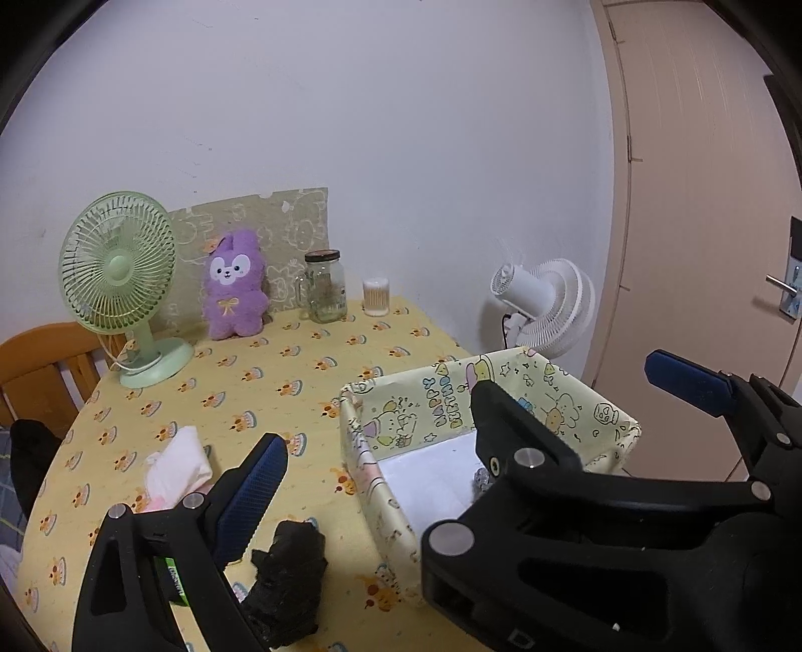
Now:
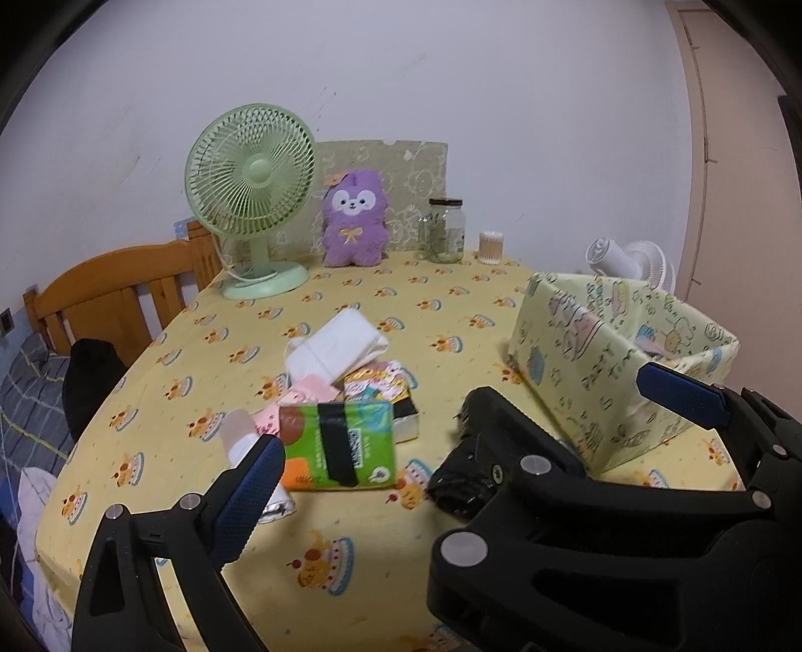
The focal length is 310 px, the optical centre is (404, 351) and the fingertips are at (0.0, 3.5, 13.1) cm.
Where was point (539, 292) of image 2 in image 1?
[343, 413]
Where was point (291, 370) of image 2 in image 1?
[149, 489]
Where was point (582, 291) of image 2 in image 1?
[417, 389]
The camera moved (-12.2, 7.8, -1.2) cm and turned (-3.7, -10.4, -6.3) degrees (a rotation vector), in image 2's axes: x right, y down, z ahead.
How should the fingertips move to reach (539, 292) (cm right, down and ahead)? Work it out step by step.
Match in image 1: (343, 413)
Lens distortion: too large to triangulate
Depth by eye ≈ 24.0 cm
Right of the camera ≈ 11.4 cm
Down from the camera ≈ -5.0 cm
Offset = (right, down, depth) - fingertips = (11.4, -5.0, 24.0) - (0.0, 3.5, 13.1) = (11.4, -8.5, 10.9) cm
Between the fingers? no
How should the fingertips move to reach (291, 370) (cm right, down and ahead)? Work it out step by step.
Match in image 1: (149, 489)
Lens distortion: too large to triangulate
Depth by eye ≈ 26.7 cm
Right of the camera ≈ -10.2 cm
Down from the camera ≈ 1.7 cm
Offset = (right, down, depth) - fingertips = (-10.2, 1.7, 26.7) - (0.0, 3.5, 13.1) = (-10.2, -1.8, 13.6) cm
Between the fingers? no
